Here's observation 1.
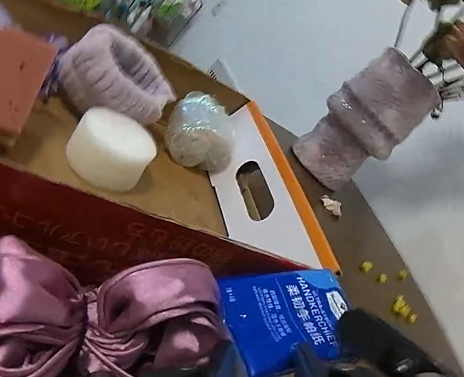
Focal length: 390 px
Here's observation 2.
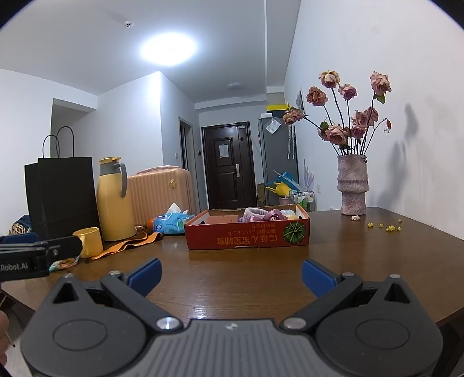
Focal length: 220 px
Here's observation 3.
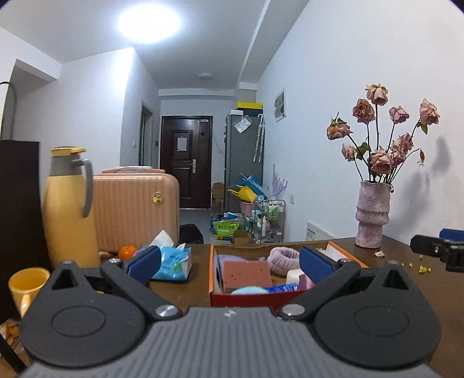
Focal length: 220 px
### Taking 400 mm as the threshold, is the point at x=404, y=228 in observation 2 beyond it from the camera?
yes

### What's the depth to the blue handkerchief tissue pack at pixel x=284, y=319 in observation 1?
169 mm

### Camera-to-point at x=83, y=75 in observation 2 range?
2141 mm

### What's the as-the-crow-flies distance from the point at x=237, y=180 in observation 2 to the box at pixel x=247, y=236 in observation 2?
4590 mm

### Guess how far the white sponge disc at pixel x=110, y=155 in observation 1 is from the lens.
246 mm

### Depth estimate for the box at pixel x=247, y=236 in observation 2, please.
535 mm

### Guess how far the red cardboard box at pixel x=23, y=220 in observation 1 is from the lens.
141 mm

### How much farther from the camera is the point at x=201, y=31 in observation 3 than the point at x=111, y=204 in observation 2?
1448 mm

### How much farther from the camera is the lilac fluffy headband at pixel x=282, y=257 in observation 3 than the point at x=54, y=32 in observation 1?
186 mm

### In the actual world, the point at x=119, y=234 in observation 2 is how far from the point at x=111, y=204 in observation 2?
109 mm

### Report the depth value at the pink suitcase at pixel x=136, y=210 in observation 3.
548 mm

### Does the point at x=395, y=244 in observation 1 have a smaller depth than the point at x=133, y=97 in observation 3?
yes

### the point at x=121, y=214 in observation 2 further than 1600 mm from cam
no

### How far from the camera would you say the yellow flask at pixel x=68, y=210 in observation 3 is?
364 mm

